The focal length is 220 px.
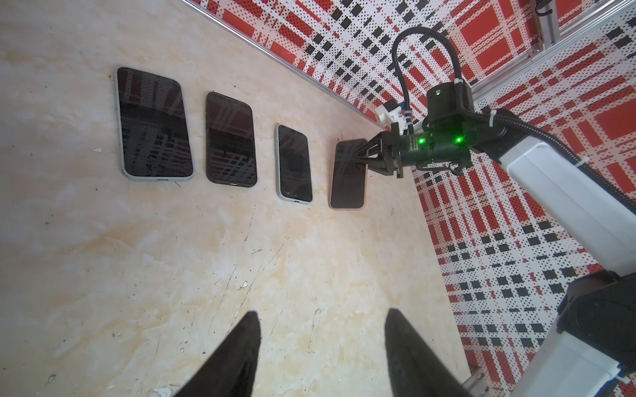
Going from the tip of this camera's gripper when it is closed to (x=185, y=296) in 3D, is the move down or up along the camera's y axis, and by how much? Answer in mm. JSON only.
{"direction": "down", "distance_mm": 55}

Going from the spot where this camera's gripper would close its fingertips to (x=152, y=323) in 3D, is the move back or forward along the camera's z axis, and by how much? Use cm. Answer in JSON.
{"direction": "forward", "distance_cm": 13.4}

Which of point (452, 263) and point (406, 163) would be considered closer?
point (406, 163)

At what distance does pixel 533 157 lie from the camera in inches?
11.90

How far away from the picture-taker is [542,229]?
575 mm

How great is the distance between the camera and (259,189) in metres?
0.370

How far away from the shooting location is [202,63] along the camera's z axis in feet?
1.263

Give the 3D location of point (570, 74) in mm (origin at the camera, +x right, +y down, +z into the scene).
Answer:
(643, -298, 579)

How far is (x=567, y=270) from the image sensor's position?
20.90 inches

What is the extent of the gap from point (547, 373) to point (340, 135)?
1.735ft

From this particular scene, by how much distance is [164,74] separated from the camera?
0.332 metres

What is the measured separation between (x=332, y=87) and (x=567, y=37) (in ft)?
2.030

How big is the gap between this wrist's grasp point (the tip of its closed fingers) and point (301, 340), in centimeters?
27.1

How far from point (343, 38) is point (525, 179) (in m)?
0.490

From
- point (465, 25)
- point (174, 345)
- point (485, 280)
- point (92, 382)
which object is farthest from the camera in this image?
point (485, 280)

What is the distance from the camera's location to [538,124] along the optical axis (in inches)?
24.22

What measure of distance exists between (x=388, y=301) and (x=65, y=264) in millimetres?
486

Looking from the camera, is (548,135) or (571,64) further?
(571,64)

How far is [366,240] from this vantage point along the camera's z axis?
1.643 ft

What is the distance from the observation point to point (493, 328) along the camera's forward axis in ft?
2.033

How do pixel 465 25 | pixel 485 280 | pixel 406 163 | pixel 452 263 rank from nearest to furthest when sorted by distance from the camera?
1. pixel 406 163
2. pixel 465 25
3. pixel 485 280
4. pixel 452 263

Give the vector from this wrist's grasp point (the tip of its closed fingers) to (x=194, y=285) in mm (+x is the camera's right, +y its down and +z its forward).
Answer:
(-150, 47, 169)

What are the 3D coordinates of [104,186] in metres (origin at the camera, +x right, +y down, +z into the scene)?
(-0.237, -0.010, 0.242)

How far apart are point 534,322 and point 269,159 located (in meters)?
0.739

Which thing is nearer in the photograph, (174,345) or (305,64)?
(174,345)

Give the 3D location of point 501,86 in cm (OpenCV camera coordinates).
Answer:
(55.3, -31.9, 69.1)

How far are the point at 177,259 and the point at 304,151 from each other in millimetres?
282
